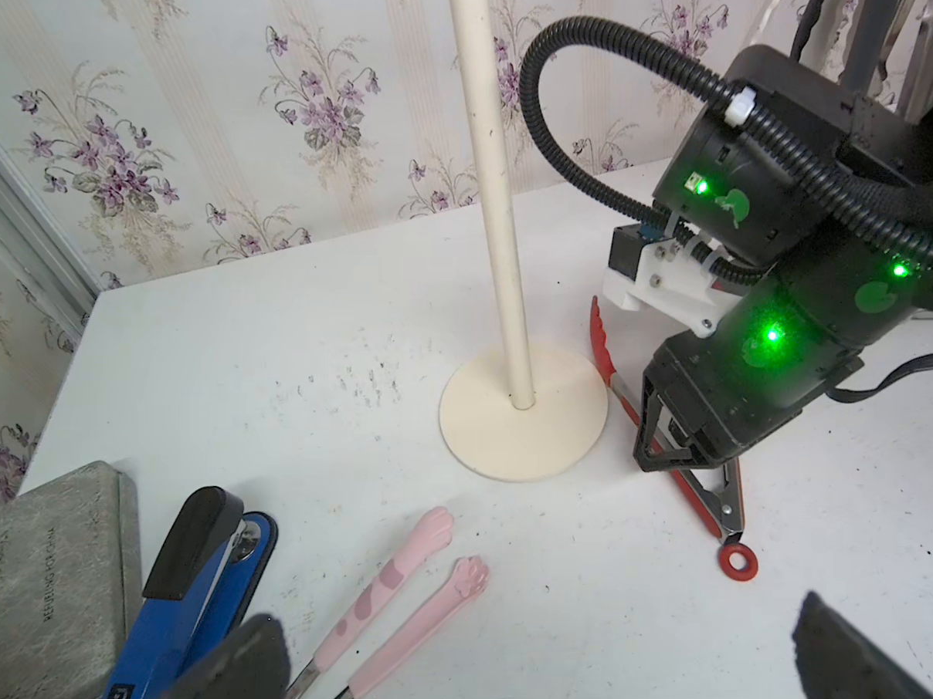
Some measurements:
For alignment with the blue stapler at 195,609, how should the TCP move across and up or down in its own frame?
left: 20.2 cm, down: 17.8 cm
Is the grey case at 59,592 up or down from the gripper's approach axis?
down
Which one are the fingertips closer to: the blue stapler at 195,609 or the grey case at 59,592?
the blue stapler
